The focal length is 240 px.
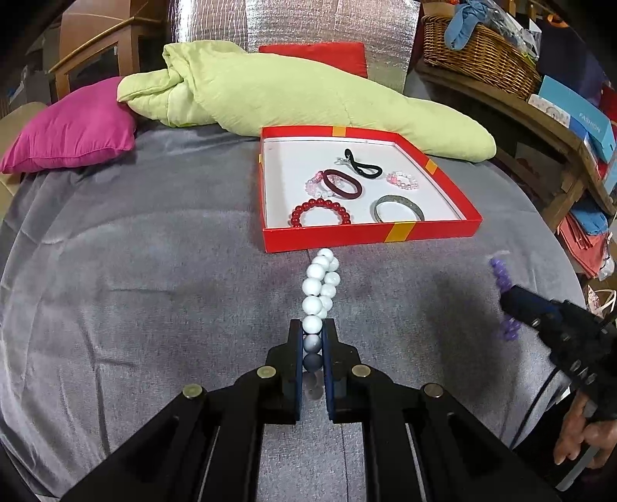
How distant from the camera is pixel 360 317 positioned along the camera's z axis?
7.11 inches

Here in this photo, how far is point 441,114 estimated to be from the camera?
388 millimetres

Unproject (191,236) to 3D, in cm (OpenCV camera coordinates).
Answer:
(-12.2, -3.0, 22.5)

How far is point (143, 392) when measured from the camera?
0.126 metres

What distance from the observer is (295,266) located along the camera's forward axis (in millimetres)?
210

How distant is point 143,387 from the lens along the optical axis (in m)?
0.128

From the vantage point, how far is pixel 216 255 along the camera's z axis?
0.691 feet

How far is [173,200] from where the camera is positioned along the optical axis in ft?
0.866

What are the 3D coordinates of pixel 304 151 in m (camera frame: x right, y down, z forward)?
(-0.006, -0.181, 0.348)

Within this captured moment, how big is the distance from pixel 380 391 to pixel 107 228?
0.340m

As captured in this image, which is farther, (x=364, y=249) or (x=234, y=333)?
(x=364, y=249)

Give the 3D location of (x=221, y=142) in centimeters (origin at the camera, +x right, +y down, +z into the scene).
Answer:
(-16.6, -23.5, 39.0)

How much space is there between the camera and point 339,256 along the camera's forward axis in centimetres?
21.9

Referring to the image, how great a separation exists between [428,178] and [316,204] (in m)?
0.212

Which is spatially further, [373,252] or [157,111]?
[157,111]

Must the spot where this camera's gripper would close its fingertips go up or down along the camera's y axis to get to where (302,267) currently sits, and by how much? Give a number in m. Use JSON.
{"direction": "up", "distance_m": 0.033}

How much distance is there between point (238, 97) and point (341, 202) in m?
0.264

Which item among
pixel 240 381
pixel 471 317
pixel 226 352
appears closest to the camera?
pixel 240 381

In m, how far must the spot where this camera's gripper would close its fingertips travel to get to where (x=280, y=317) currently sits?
0.051

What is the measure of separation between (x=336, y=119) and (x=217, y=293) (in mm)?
362

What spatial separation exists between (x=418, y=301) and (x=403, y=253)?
0.184ft

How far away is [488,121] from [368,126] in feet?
2.691

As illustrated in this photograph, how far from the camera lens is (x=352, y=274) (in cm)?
20.7

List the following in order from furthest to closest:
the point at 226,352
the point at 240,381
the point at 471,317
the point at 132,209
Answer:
the point at 132,209
the point at 471,317
the point at 226,352
the point at 240,381

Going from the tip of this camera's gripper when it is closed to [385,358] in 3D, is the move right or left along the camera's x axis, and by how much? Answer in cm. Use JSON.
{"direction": "right", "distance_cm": 5.8}

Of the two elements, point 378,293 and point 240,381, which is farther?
point 378,293

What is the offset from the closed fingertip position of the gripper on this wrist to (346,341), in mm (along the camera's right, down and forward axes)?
(29, 22, 38)
